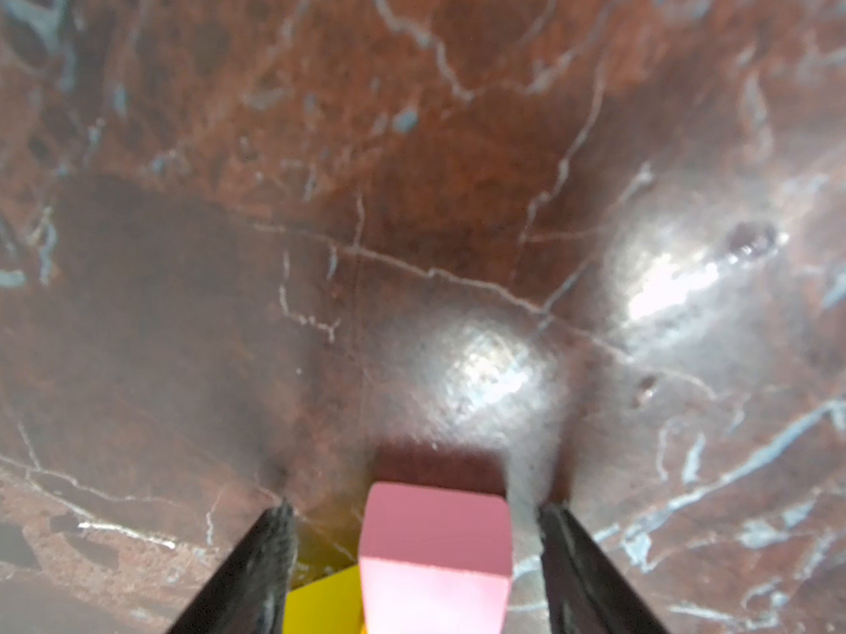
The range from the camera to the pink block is 8.1 cm.
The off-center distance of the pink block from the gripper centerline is 0.3 cm right.
